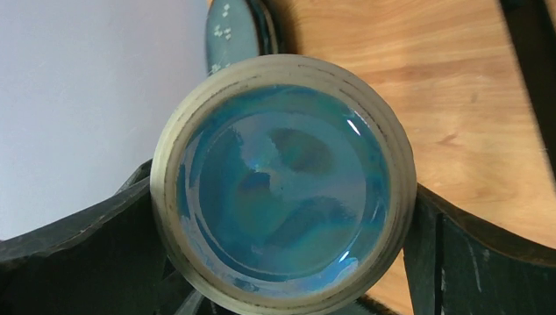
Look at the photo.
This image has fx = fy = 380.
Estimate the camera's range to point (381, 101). 11.0 centimetres
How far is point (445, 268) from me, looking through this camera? 9.2 centimetres
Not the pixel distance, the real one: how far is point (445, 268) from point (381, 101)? 4.9 centimetres
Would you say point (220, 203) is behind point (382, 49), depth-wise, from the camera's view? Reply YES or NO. NO
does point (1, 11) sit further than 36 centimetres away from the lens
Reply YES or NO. YES
